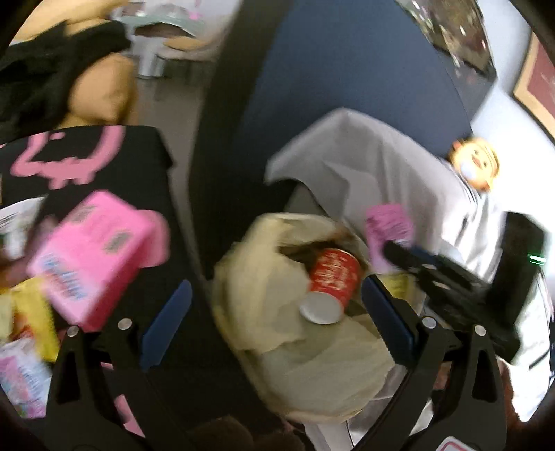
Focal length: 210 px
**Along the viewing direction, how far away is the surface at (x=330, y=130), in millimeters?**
About 358 mm.

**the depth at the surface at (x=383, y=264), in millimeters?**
About 177 mm.

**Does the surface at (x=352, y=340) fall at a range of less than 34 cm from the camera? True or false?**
True.

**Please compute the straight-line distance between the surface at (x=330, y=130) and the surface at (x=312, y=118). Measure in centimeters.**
About 4 cm.

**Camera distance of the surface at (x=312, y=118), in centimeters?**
About 36 cm.

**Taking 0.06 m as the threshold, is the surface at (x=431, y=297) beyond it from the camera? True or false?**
True.

